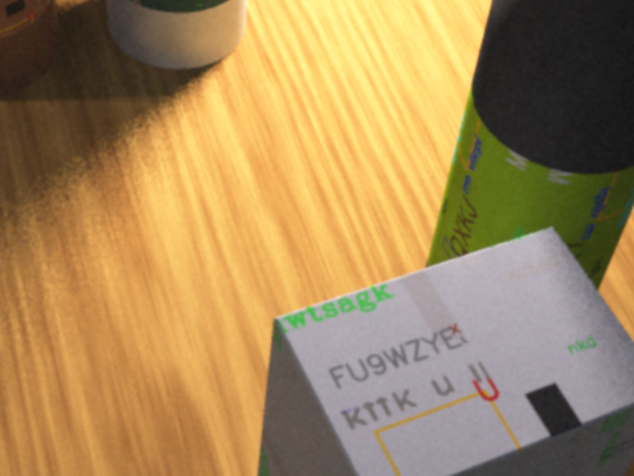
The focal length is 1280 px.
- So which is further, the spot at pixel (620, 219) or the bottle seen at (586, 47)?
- the spot at pixel (620, 219)
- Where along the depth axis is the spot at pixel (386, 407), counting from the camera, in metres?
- 0.370 m
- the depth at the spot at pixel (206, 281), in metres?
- 0.606 m
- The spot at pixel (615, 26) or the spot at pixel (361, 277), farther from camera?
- the spot at pixel (361, 277)
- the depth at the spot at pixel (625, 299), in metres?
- 0.620 m
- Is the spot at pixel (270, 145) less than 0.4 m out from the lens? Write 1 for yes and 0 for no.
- 0
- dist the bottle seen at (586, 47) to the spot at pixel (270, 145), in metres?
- 0.262 m
